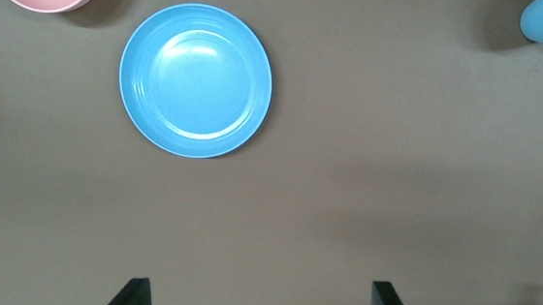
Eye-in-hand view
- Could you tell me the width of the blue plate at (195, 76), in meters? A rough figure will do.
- 0.20 m
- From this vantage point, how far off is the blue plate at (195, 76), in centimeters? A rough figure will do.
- 51 cm
